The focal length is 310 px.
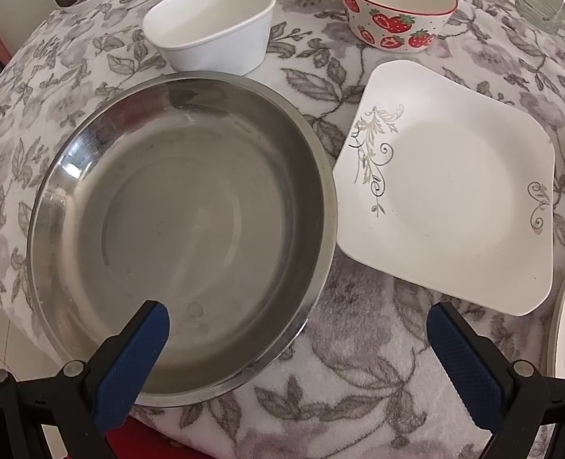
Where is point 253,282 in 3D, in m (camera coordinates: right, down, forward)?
(-0.018, 0.034, 0.192)

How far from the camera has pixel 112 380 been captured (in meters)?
0.07

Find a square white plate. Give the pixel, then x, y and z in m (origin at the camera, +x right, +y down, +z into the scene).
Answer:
[446, 193], at (0.116, -0.025, 0.193)

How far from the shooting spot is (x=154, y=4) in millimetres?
315

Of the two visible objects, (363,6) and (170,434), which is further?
(363,6)

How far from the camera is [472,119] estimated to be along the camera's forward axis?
20.1 cm

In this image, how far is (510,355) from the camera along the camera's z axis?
15.6 centimetres

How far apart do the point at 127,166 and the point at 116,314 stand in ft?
0.39

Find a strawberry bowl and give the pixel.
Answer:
(397,7)

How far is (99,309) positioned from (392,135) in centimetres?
25.6

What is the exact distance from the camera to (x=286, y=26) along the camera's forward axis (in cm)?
26.7

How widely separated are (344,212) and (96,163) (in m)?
0.21

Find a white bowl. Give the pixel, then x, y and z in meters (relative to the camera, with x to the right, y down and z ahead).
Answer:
(210,24), at (-0.076, -0.208, 0.255)

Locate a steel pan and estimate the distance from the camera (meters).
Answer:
(183, 233), 0.207 meters

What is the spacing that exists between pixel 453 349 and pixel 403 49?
26.1cm

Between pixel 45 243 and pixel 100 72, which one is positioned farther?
pixel 100 72

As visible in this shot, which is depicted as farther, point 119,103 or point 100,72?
point 100,72

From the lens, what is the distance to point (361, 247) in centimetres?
16.8

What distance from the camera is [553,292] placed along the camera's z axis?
0.16 meters

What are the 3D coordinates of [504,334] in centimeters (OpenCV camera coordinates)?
(15.3, 7.5, 16.2)

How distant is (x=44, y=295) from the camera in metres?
0.17
